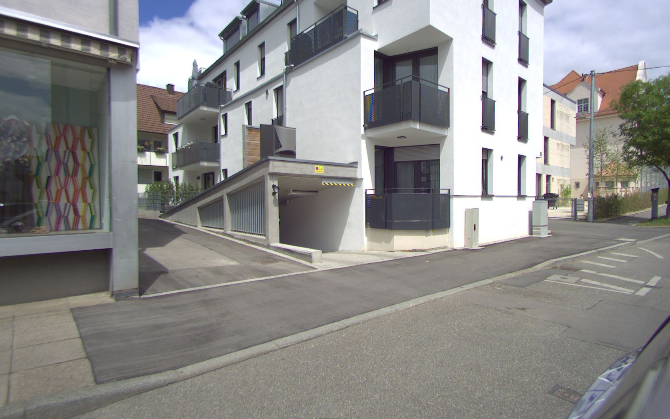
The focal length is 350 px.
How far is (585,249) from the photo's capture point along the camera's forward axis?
10005 millimetres

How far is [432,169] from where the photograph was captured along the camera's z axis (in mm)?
11371

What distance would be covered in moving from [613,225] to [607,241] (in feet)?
24.9

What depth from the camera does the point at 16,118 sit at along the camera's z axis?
15.1 feet

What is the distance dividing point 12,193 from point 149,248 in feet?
13.7

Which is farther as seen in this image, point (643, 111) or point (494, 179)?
point (643, 111)

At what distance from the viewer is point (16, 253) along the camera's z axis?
160 inches

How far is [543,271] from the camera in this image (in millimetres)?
7721

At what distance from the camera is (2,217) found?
4546mm

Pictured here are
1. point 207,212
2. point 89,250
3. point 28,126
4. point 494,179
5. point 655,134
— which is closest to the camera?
point 89,250

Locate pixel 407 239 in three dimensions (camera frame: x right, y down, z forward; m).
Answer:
(2.23, 0.94, 10.01)

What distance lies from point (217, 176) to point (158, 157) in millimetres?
14705

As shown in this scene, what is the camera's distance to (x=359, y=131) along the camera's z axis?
35.4 ft

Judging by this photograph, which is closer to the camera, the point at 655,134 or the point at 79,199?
the point at 79,199

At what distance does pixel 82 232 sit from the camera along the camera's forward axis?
17.2 feet

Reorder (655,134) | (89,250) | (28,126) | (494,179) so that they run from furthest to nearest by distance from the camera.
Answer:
(655,134) > (494,179) > (28,126) > (89,250)

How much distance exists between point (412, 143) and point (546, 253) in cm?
487

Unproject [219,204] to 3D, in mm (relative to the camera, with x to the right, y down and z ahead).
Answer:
(-3929, -52, 12240)

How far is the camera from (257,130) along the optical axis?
42.0ft

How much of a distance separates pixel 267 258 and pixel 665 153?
23.1m

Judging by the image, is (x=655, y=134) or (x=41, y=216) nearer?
(x=41, y=216)

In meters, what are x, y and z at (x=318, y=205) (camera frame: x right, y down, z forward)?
(-0.44, -0.02, 12.66)

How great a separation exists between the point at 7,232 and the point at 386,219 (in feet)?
26.7
